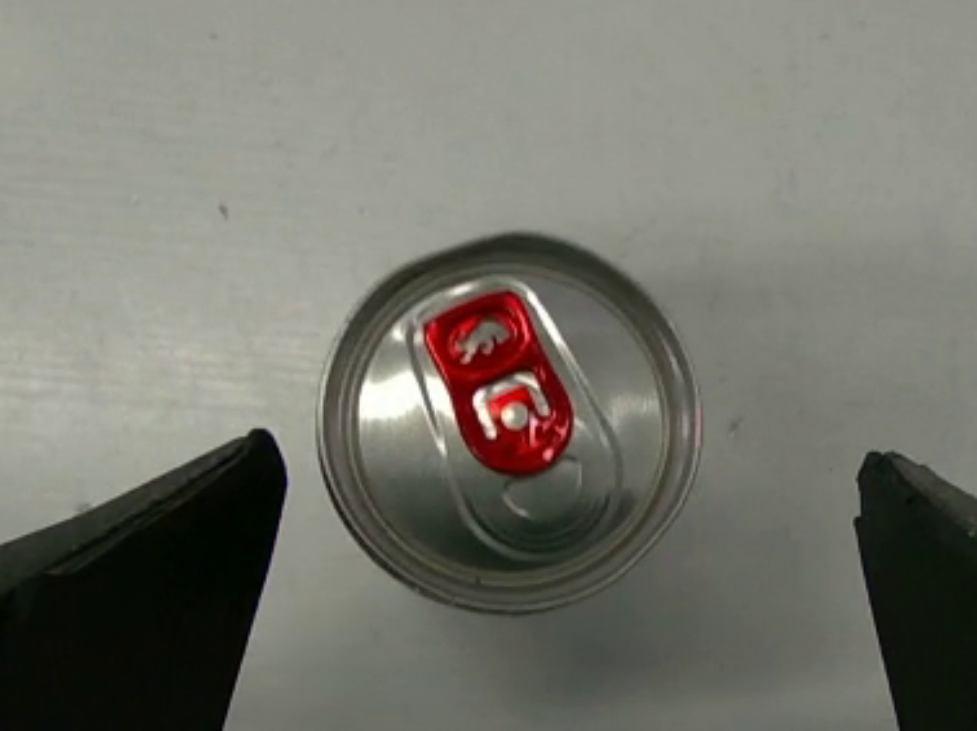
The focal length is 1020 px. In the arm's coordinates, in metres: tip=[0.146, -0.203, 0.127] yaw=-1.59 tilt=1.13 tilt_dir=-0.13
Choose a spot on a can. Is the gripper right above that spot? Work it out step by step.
Can: pixel (510, 414)
Where the gripper would land: (566, 470)
Error right in the image ~ -0.011 m
Error up in the image ~ 0.006 m
Image right, in the arm's axes = (cos(yaw), sin(yaw)) = (cos(-1.59), sin(-1.59)) = (-0.019, -1.000)
Image up, in the arm's axes = (-sin(yaw), cos(yaw)) = (1.000, -0.019)
Move = error right * image right + error up * image up = -0.011 * (-0.019, -1.000) + 0.006 * (1.000, -0.019) = (0.006, 0.011) m
Target = tip + move = (0.146, -0.203) + (0.006, 0.011) = (0.152, -0.192) m
Length of the move = sqrt(0.006**2 + 0.011**2) = 0.013 m
Lined up (within 0.02 m)? 0.013 < 0.02, so yes
